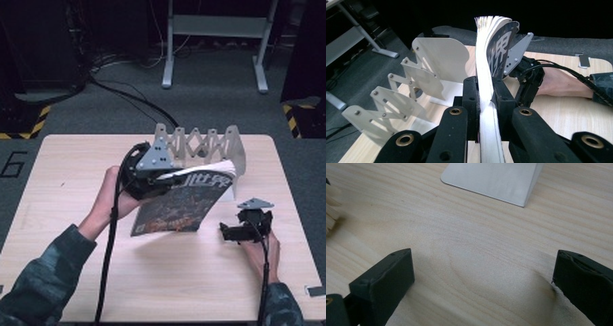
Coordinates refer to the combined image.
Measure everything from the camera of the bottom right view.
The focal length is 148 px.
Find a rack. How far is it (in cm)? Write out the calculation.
Position in the image: (493, 179)
Edge pixels: (450, 185), (535, 185)
Span in pixels = 535 - 450 = 85 px
Real span ≈ 8.1 cm
Depth = focal length · real span / span in pixels = 148 · 8.1 / 85 = 14.1 cm
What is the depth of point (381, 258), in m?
0.105
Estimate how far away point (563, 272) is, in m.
0.077
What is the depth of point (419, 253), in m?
0.107
